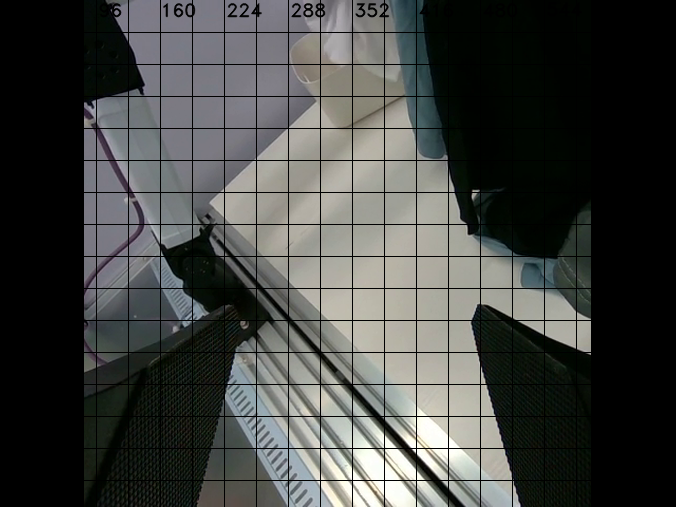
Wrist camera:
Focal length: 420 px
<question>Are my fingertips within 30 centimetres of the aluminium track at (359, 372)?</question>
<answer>No.</answer>
